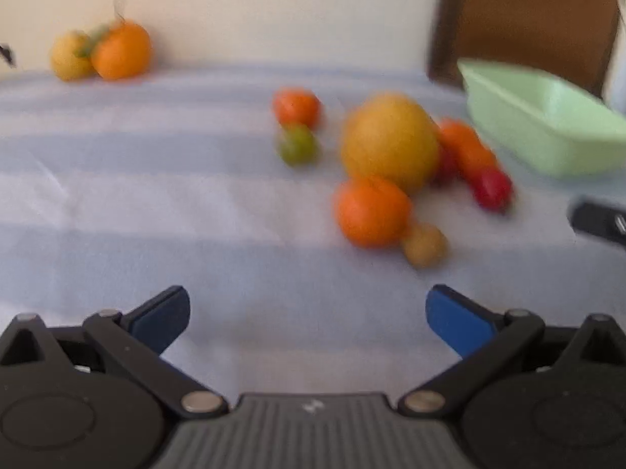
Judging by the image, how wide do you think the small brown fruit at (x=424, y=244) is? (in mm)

24 mm

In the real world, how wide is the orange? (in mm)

44 mm

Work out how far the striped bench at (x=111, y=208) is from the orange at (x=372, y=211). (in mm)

173 mm

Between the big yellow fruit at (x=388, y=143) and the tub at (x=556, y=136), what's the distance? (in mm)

141 mm

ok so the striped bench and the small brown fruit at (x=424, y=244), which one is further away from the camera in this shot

the striped bench

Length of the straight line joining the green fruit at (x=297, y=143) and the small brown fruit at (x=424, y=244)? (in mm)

117 mm

